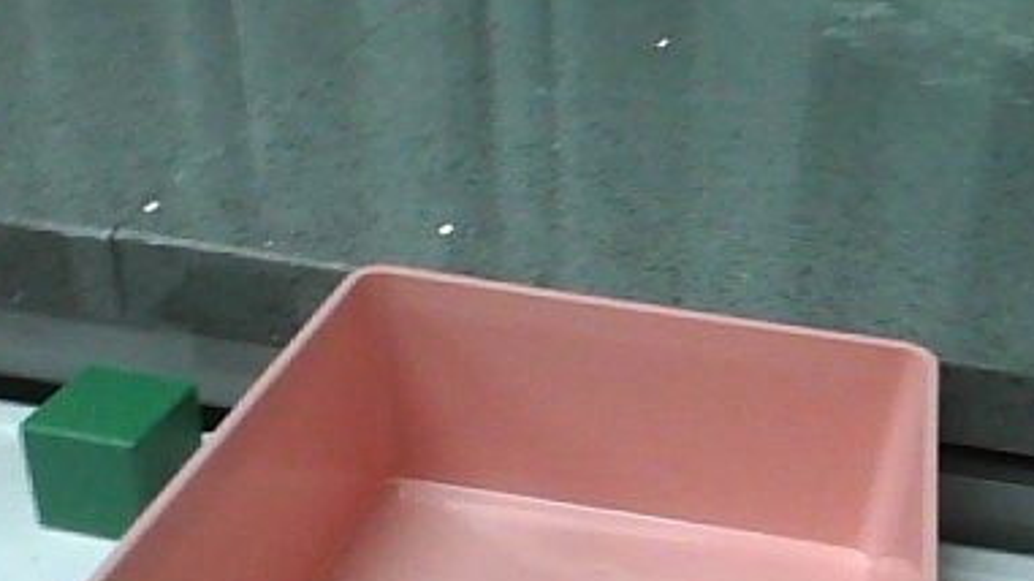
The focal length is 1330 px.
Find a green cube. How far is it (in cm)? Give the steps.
Position in the image: (115, 433)
Edges: (94, 534), (121, 371)
Size in the image = sqrt((121 - 94)^2 + (534 - 371)^2) = 165 px
Real size ≈ 6.8 cm
Distance from the camera = focal length * real size / size in the image = 1330 * 6.8 / 165 = 54.8 cm
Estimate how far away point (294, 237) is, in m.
0.578
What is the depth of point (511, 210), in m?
0.626
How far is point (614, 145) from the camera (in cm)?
71.0
